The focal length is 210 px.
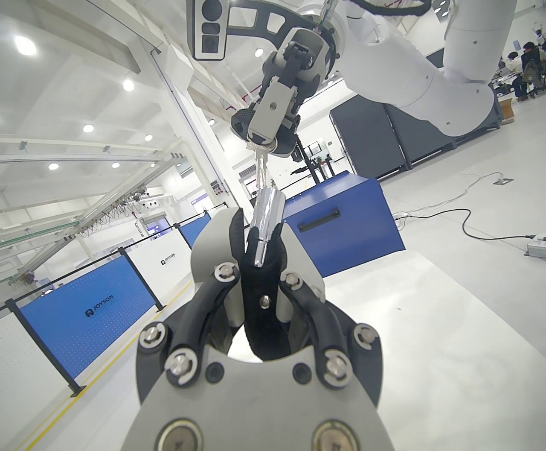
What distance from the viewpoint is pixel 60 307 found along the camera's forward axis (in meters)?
2.193

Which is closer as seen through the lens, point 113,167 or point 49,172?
point 49,172

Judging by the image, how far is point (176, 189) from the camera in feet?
21.981

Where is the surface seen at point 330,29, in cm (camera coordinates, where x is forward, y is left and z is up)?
(19.8, -7.2, 20.7)

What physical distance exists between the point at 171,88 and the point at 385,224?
4.918 metres

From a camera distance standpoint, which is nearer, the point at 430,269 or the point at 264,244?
the point at 264,244

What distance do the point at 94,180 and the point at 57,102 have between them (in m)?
2.627

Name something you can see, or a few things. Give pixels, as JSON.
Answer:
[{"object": "small silver key", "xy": [261, 168]}]

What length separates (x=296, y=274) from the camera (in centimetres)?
9.6

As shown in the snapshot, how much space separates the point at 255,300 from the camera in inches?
4.37

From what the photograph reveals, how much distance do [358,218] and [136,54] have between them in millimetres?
5043

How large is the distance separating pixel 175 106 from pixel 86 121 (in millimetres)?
1767

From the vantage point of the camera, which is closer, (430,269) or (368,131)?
(430,269)

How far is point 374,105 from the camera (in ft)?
11.292

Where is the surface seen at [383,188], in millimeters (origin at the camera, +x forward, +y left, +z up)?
(3513, -2134, 720)

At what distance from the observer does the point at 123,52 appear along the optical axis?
336.8cm

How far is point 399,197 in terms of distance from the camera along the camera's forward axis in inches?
105.54

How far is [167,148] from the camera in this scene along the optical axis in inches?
217.06
